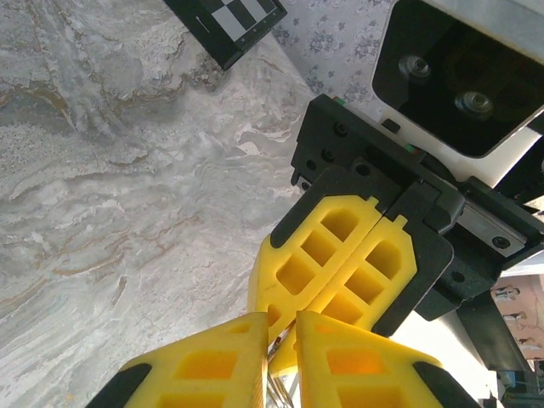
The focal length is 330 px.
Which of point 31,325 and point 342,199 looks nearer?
point 342,199

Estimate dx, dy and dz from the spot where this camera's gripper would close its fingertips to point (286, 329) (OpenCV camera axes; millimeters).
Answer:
(2, 4, 11)

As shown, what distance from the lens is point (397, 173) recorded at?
126mm

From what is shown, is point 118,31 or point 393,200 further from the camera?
point 118,31

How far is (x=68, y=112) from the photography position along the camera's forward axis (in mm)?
287

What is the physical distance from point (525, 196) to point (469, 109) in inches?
5.08

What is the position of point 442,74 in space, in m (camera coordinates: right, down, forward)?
(0.047, -0.037, 0.093)

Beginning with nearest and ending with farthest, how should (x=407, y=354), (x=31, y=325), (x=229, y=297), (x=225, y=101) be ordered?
(x=407, y=354), (x=31, y=325), (x=229, y=297), (x=225, y=101)

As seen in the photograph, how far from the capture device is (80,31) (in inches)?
12.59

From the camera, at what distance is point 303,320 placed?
8.2cm

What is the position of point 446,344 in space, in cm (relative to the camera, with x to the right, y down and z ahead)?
(33.9, 27.8, 65.6)

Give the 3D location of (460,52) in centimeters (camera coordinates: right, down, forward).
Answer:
(4.7, -3.9, 8.4)

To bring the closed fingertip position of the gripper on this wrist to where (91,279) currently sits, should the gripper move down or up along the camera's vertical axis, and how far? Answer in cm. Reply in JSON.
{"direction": "down", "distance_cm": 2.3}

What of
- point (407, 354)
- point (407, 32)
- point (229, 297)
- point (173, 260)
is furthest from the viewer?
point (229, 297)

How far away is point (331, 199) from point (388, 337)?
0.05m

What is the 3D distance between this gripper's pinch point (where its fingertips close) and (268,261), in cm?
2.5

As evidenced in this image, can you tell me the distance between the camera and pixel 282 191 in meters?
0.46

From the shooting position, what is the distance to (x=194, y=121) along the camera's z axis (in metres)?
0.38

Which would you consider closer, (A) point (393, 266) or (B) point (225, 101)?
(A) point (393, 266)

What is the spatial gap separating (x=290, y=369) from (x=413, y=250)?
0.182ft

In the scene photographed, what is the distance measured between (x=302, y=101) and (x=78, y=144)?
14.80 inches

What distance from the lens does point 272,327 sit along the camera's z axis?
103mm

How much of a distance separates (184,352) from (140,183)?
27.4 cm

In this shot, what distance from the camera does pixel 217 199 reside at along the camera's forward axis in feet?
1.22

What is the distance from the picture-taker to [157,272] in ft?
0.98

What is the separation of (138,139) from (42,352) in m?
0.20

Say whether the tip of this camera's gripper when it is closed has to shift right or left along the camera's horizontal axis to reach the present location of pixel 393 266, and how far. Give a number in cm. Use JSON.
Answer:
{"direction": "right", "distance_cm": 3.8}
